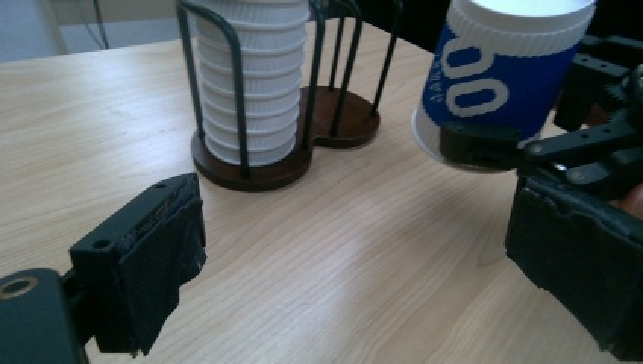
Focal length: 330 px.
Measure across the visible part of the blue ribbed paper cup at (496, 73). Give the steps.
Real size ≈ 6.2 cm
Edges: (435, 54), (556, 93)
Size in pixels = √((556 - 435)² + (93 - 54)²) = 127 px
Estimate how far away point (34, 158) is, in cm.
25.8
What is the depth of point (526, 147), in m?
0.161
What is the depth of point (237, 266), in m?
0.215
